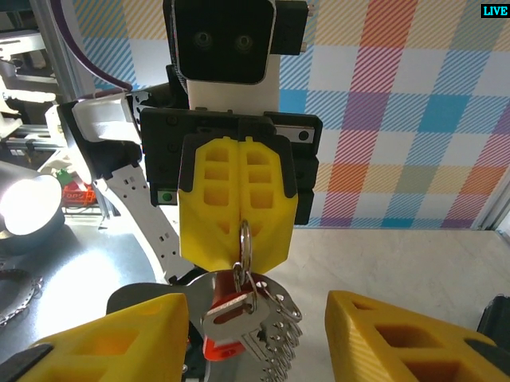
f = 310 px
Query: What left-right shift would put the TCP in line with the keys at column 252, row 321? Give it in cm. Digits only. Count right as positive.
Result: -0.1
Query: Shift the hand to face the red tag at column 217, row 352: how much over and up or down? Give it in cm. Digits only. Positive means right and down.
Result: [-1.5, +4.0]
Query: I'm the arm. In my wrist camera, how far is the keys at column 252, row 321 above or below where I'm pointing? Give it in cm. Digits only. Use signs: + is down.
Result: +2.2
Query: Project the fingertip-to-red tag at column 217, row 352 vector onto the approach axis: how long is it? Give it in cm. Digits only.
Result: 1.6
